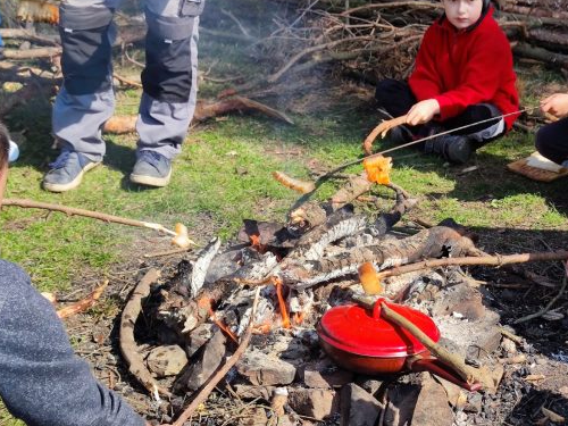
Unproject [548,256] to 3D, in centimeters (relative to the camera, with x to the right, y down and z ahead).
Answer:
(117, 19, 421)

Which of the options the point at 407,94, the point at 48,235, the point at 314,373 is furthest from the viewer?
the point at 407,94

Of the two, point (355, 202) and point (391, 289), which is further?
point (355, 202)

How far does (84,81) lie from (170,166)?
67 cm

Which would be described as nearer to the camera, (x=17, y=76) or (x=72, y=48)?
(x=72, y=48)

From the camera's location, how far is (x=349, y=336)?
11.6 ft

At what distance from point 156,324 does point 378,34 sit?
374 cm

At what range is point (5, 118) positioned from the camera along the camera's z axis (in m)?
6.47

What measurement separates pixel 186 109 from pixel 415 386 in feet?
8.55

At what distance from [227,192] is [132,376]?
6.01ft

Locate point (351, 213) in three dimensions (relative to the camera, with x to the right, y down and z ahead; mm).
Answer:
(318, 1, 4519)

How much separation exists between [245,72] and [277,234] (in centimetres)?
324

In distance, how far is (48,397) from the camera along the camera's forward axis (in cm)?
230

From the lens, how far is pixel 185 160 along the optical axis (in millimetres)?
5920

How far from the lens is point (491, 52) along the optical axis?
19.2ft

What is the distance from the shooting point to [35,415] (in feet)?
7.62

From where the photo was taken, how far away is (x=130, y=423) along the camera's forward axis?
2.62 meters

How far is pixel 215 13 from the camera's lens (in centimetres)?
815

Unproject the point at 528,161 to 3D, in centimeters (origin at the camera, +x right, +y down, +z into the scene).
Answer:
(145, -30, 564)

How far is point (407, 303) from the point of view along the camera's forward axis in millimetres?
4036

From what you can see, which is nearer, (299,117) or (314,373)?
(314,373)

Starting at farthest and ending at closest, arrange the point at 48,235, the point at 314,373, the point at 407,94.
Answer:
the point at 407,94
the point at 48,235
the point at 314,373

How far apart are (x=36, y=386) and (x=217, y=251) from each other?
2035mm
